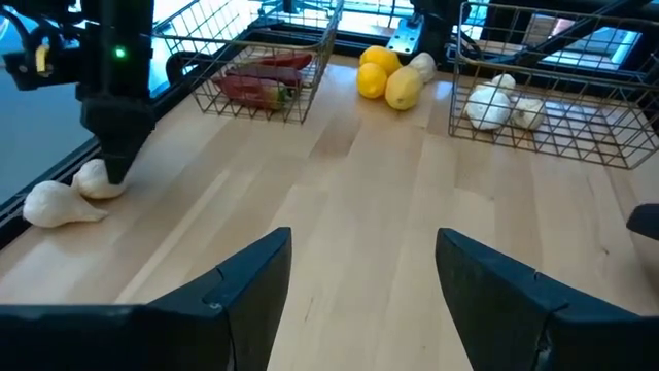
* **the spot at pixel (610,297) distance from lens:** 0.306 meters.
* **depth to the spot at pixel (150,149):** 0.442 meters.
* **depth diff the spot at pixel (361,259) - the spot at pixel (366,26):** -0.369 meters.
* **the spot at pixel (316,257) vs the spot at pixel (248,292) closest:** The spot at pixel (248,292).
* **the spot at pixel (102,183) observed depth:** 0.368 meters.
